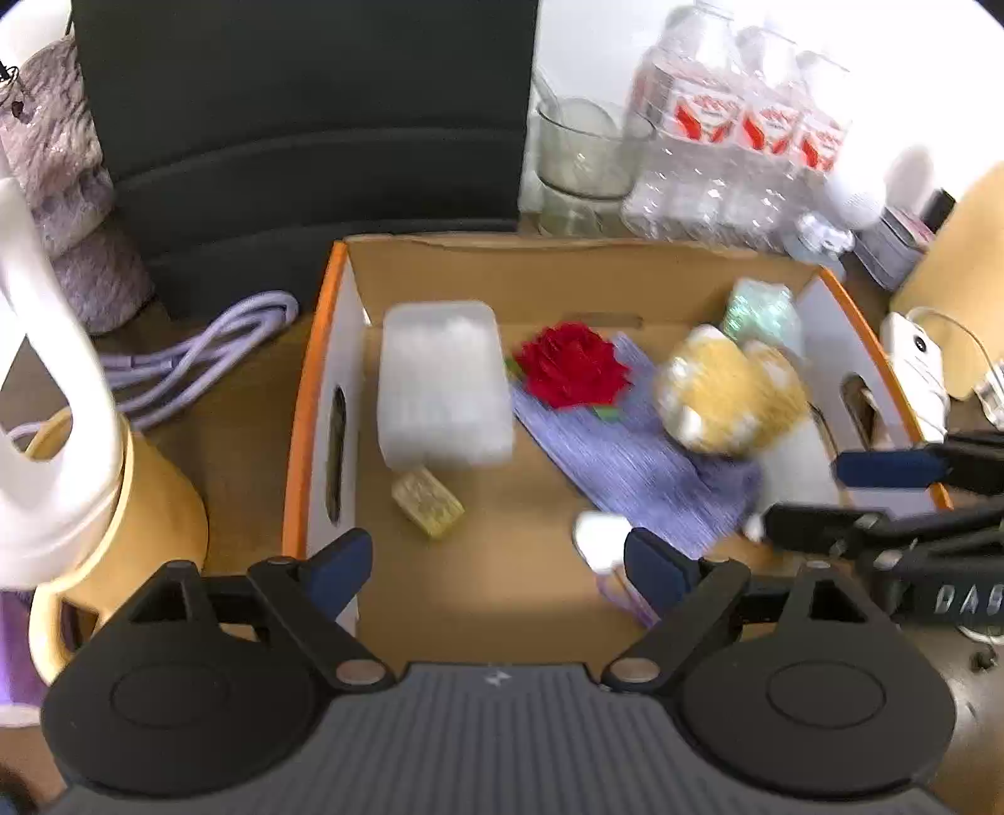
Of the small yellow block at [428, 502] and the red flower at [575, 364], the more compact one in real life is the small yellow block.
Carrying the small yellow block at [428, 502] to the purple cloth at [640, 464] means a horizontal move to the right in the frame.
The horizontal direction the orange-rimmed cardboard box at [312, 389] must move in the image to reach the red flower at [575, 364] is right.
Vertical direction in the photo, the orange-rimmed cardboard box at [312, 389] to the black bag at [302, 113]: up.
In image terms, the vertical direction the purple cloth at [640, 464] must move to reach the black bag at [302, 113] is up.
